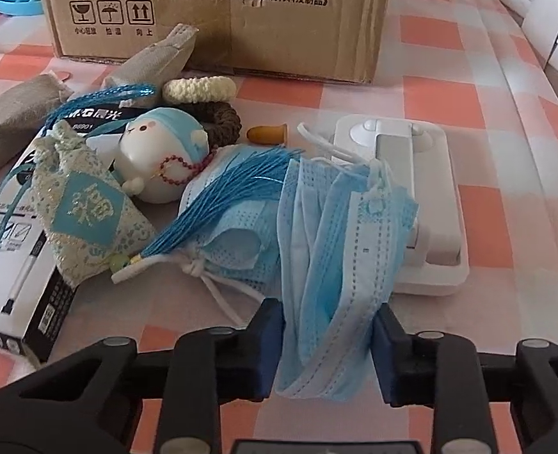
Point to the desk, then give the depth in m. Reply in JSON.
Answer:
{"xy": [502, 121], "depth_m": 0.297}

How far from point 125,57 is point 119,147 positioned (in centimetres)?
14.6

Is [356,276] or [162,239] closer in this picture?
[356,276]

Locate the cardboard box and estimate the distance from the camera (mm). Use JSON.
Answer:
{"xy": [215, 6], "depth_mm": 286}

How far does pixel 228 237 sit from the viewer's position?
7.57 inches

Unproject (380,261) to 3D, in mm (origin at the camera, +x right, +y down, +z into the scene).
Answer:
(27, 9, 127)

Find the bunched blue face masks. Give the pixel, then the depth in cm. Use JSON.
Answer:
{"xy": [336, 249], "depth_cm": 13.3}

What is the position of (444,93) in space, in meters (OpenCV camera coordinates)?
(0.118, -0.096, 0.318)

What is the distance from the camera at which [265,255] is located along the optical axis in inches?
7.39

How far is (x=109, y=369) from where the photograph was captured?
81mm

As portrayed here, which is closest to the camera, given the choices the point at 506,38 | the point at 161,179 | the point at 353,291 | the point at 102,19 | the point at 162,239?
the point at 353,291

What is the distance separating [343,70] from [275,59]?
0.05m

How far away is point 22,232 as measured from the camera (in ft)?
0.67

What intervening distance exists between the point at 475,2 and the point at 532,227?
32.7 cm

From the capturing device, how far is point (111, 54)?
330mm

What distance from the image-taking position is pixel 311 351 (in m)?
0.12

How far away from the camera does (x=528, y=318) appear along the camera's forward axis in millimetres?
200

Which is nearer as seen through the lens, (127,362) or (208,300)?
(127,362)

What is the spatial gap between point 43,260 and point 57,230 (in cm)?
1.8

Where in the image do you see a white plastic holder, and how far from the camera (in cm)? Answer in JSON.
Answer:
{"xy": [432, 198], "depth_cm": 22.2}

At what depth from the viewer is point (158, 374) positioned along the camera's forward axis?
0.09 meters
